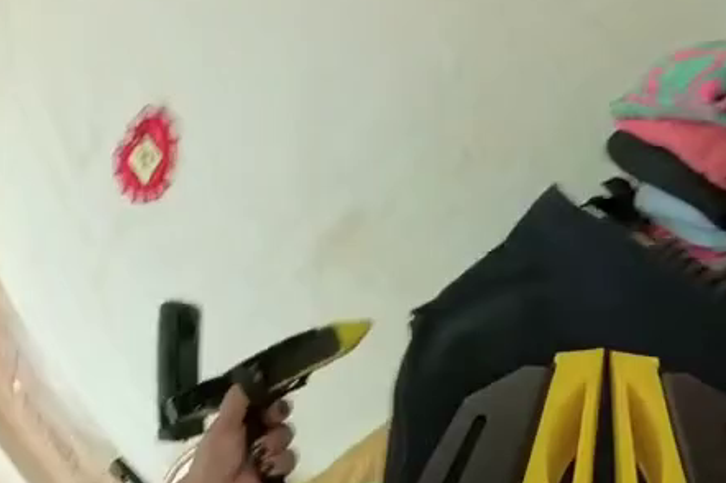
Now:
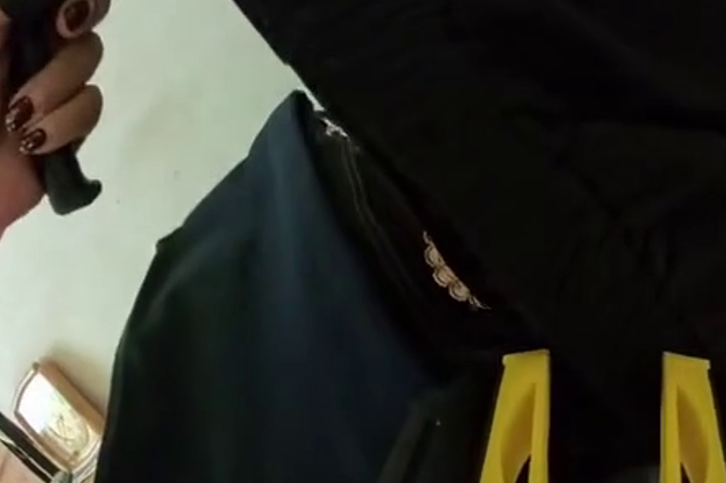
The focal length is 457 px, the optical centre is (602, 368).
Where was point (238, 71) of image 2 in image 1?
[430, 187]
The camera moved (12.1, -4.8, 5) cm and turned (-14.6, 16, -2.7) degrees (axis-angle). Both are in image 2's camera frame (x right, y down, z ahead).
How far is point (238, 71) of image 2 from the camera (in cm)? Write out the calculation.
Match in image 1: (430, 187)
Lens distortion: too large to triangulate
Depth ≈ 56.2 cm
